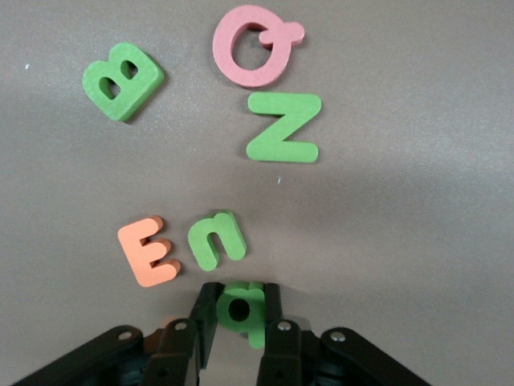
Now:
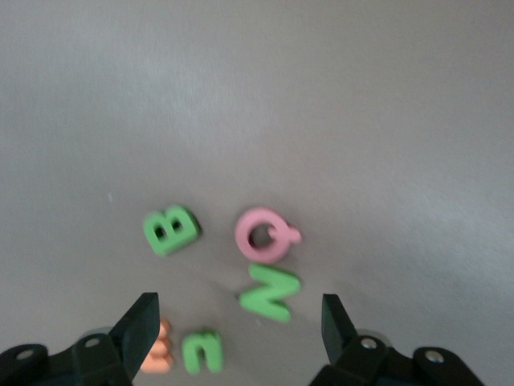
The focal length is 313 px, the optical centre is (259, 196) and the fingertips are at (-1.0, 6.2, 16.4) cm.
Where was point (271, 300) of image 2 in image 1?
[288, 137]
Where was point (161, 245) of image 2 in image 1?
[117, 106]
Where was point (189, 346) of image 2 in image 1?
[197, 236]
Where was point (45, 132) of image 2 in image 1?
out of view
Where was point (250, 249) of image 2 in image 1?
[241, 73]
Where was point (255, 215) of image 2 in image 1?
[236, 20]
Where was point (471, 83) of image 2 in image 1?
out of view
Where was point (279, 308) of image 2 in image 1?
[301, 145]
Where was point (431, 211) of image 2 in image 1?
out of view
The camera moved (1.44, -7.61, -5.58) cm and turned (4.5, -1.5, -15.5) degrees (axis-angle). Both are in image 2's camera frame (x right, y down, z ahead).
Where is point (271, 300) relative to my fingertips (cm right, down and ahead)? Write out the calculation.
Match in image 1: (288, 137)
Lens distortion: small
Corrected for the turn = (288, 137) rotated by (-4.5, 1.5, 15.5) degrees = (307, 173)
Parallax in y = 173 - 300 = -127 px
Pixels from centre = 173 - 196 = -23 px
Depth = (focal length * move down - pixels from centre * move ahead) / parallax = (313 * (-7.61) - (-23) * (-5.58)) / (-127) = (-2381.93 - 128.34) / (-127) = -2510.27 / (-127) = 19.8 cm
Right of the camera = (x - centre x) * depth / focal length = (271 - 259) * 19.8 / 313 = 0.8 cm
Down from the camera = (y - centre y) * depth / focal length = (300 - 196) * 19.8 / 313 = 6.6 cm
From the fingertips = (right, down, depth) - fingertips = (0.8, 6.6, 19.8) - (-1.0, 6.2, 16.4) = (1.8, 0.4, 3.4) cm
Would closing now pinch that exact spot? no
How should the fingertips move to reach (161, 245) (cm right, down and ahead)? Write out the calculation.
Match in image 1: (117, 106)
Lens distortion: small
Corrected for the turn = (117, 106) rotated by (-4.5, 1.5, 15.5) degrees = (155, 100)
Parallax in y = 100 - 245 = -145 px
Pixels from centre = 100 - 196 = -96 px
Depth = (focal length * move down - pixels from centre * move ahead) / parallax = (313 * (-7.61) - (-96) * (-5.58)) / (-145) = (-2381.93 - 535.68) / (-145) = -2917.61 / (-145) = 20.1 cm
Right of the camera = (x - centre x) * depth / focal length = (161 - 259) * 20.1 / 313 = -6.3 cm
Down from the camera = (y - centre y) * depth / focal length = (245 - 196) * 20.1 / 313 = 3.1 cm
From the fingertips = (right, down, depth) - fingertips = (-6.3, 3.1, 20.1) - (-1.0, 6.2, 16.4) = (-5.3, -3.1, 3.7) cm
Would closing now pinch that exact spot? no
